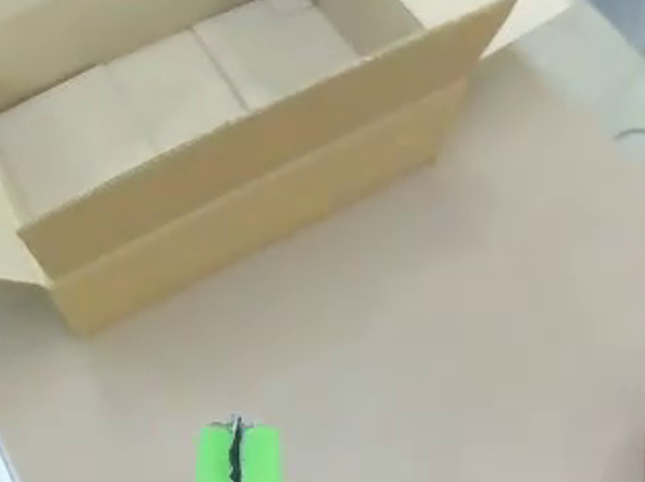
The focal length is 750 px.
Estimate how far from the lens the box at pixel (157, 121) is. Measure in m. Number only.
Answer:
0.663
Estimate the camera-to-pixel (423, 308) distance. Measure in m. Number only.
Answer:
0.595
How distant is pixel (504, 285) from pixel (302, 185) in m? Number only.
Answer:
0.188
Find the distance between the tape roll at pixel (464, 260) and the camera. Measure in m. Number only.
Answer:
not in frame
